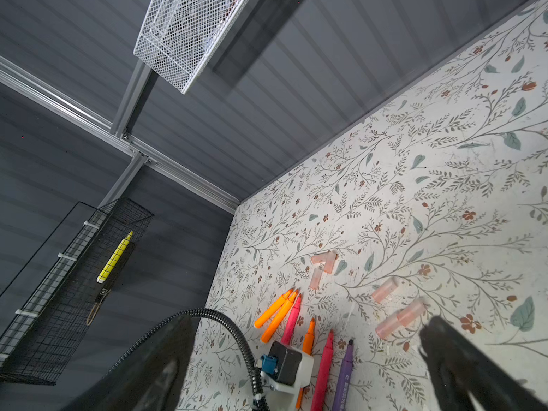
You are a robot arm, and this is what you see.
Seen from the wrist camera, should the robot steer its gripper left or right to retreat from the pen cap at (390, 285)?
left
The pen cap at (390, 285) lands on which side, left or right, if the image is flipped top-to-bottom?
right
